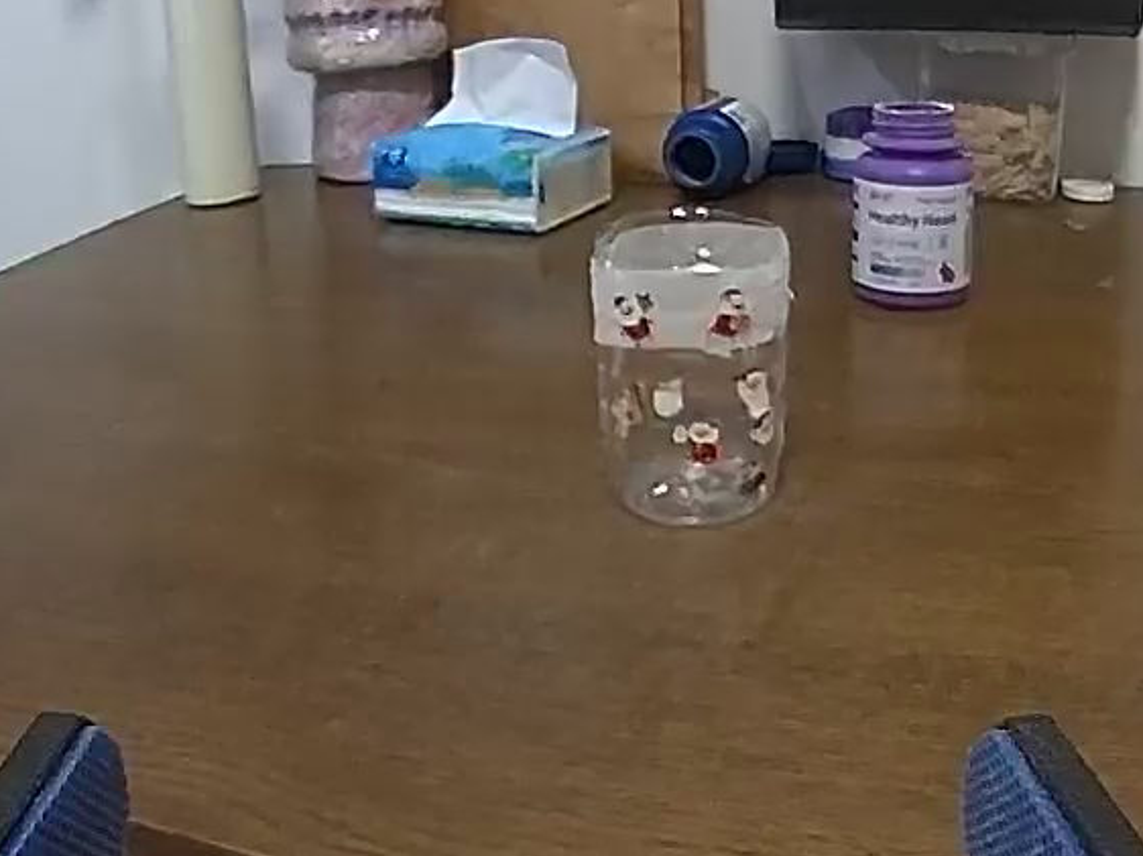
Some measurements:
**Does the cup come in wider than 140 millimetres? Reply YES or NO.**
NO.

**camera-relative depth of the tissue box at column 456, row 171 versus the cup: farther or closer?**
farther

**In this image, would the purple jar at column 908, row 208 be right or left of the cup?**
right

**Going from the purple jar at column 908, row 208 to the tissue box at column 456, row 171, what are the camera-frame left/right, up/down and forward/back distances? Give it in millimetres.**
left by 239; up by 51; forward by 209

